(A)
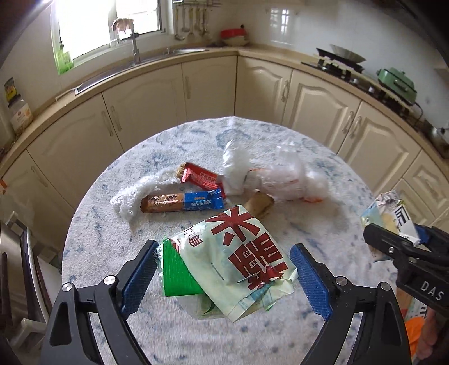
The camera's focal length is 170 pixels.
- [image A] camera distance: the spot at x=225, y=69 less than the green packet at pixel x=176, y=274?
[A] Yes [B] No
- B
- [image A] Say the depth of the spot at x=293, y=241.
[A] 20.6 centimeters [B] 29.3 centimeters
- A
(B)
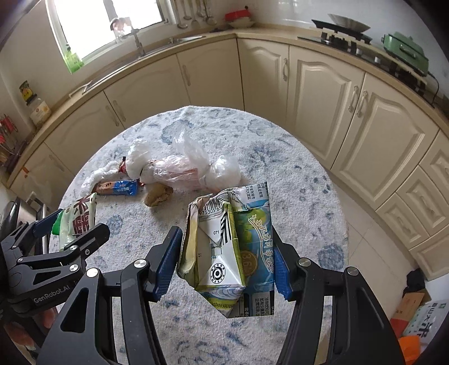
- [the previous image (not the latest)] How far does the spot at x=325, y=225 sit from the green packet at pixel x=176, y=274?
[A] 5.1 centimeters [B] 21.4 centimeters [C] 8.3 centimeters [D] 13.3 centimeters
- B
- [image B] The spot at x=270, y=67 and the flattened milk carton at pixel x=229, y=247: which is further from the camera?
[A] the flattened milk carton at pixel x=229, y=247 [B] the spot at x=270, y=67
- B
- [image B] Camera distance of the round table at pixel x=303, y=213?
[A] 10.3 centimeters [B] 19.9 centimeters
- B
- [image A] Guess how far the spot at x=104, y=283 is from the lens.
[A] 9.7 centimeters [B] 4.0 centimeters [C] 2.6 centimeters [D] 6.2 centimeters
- D
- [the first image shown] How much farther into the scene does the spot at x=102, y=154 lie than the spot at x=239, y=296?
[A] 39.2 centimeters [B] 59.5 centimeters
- B
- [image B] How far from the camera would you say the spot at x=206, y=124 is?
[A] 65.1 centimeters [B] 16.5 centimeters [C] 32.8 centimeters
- C
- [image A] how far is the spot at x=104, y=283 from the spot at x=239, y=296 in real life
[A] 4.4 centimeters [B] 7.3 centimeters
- B
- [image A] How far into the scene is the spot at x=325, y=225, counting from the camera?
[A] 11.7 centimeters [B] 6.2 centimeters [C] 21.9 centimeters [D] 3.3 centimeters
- C
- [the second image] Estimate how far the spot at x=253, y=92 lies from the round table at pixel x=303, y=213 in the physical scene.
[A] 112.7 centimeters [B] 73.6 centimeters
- A
